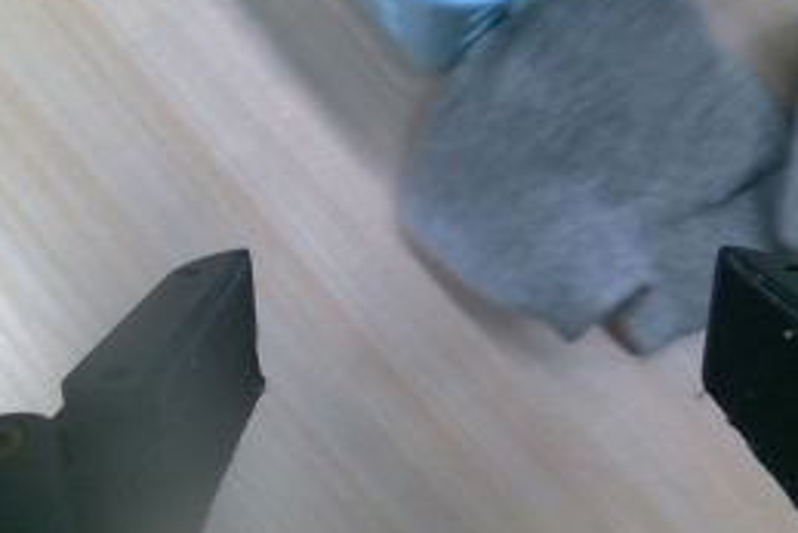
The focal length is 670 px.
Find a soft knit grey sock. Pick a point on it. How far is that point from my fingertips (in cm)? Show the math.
Where the fingertips would meet: pixel (477, 288), depth ≈ 11.2 cm
Soft knit grey sock: pixel (599, 149), depth ≈ 17.3 cm
Ahead = object depth - fingertip depth = 17.3 - 11.2 = 6.1 cm
Right of the fingertips ≈ 3.7 cm
Down from the fingertips ≈ -3.2 cm
Total distance = sqrt(ahead^2 + right^2 + down^2) = sqrt(6.1^2 + 3.7^2 + (-3.2)^2) = 7.8 cm
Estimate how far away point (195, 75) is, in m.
0.183
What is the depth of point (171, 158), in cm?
18.3
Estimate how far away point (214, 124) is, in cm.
18.3
